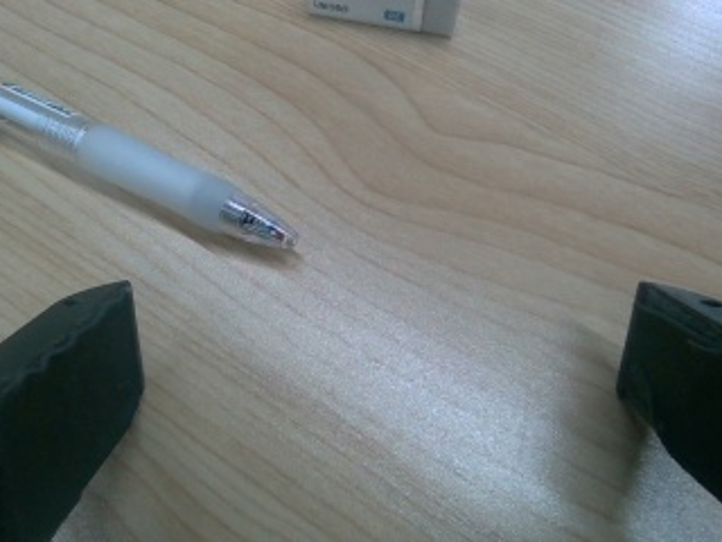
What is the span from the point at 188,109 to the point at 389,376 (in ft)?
0.284

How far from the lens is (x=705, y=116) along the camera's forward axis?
13.3 centimetres

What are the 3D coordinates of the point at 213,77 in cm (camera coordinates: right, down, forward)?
(-4.1, -5.3, 13.2)

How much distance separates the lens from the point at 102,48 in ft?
0.446

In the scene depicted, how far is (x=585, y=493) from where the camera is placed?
0.294ft

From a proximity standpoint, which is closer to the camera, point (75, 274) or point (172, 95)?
point (75, 274)

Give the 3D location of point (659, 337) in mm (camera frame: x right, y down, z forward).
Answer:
(46, 10, 78)

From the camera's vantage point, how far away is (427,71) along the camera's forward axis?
0.136 metres

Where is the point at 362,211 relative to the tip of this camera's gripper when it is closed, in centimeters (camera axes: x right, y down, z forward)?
(-0.3, -2.2, 0.2)

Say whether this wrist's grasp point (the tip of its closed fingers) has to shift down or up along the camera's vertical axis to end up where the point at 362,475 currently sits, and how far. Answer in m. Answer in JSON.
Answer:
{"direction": "down", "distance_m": 0.029}

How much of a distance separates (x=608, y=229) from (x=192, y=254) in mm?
95

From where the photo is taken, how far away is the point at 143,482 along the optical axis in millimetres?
86

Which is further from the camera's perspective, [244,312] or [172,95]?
[172,95]

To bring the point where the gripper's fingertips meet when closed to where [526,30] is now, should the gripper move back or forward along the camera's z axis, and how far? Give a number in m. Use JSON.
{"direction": "forward", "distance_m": 0.033}

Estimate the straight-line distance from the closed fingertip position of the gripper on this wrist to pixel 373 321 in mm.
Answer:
10

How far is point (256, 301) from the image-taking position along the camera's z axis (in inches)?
4.06

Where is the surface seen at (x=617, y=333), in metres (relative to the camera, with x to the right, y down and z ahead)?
(0.053, 0.013, 0.104)

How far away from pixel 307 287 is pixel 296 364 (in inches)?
0.67

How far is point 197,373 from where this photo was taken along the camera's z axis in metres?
0.096

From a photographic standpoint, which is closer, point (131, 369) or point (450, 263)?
point (131, 369)

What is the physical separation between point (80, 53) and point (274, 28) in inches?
2.20

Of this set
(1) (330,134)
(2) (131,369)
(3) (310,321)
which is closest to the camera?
(2) (131,369)

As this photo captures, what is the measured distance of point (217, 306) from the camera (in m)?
0.103

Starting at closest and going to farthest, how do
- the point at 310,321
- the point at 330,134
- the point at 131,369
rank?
the point at 131,369, the point at 310,321, the point at 330,134

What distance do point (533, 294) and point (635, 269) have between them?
0.080 feet

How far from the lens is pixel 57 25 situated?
5.51 inches
